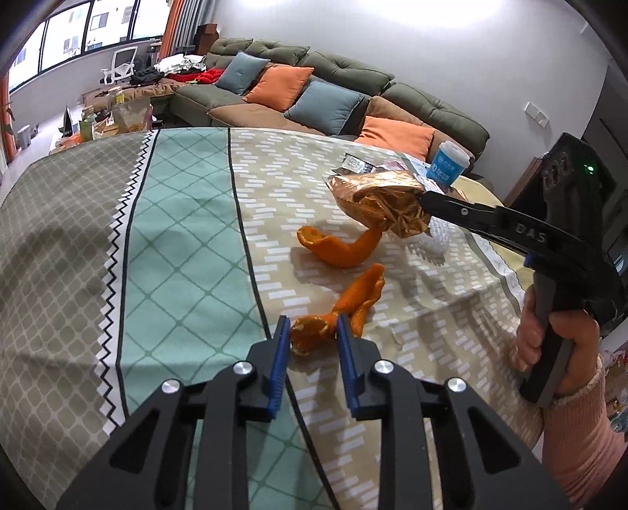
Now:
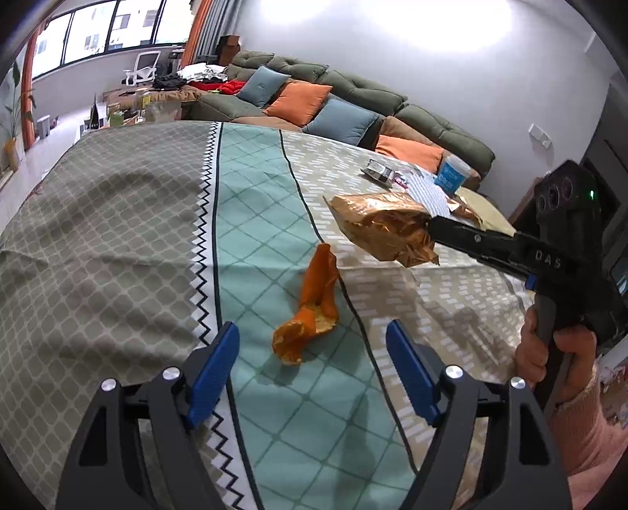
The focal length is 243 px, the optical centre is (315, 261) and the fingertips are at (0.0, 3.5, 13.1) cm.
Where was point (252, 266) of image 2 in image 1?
[160, 363]
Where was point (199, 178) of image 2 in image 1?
[109, 226]
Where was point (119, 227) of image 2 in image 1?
[35, 308]
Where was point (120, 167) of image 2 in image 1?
[36, 222]
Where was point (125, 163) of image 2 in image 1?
[41, 214]
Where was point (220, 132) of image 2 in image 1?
[153, 144]
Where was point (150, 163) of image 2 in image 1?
[63, 211]
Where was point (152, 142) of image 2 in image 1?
[77, 173]
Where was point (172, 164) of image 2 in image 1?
[84, 208]
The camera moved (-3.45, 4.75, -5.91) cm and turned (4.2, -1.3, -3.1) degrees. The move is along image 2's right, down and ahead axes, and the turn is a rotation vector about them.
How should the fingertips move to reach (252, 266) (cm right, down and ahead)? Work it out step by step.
In image 1: (160, 363)
Lens distortion: too large to triangulate
Depth by eye: about 14.7 cm
Right of the camera = (x - centre x) * depth / focal length = (252 - 315) * 14.7 / 243 = -3.8 cm
Down from the camera = (y - centre y) * depth / focal length = (266 - 261) * 14.7 / 243 = 0.3 cm
From the fingertips = (right, down, depth) - fingertips = (-3.8, 0.3, 14.7) - (0.0, 3.5, 13.1) = (-3.8, -3.2, 1.6) cm
Is that point where the fingertips would close? no
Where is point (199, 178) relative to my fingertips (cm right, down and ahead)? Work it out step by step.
In image 1: (109, 226)
Lens distortion: too large to triangulate
Depth by eye: about 18.0 cm
Right of the camera: about -9.8 cm
Down from the camera: about -7.0 cm
From the fingertips = (right, down, depth) - fingertips = (-9.8, -7.0, 18.0) - (0.0, 3.5, 13.1) = (-9.8, -10.5, 4.9) cm
Is that point where the fingertips would close? no
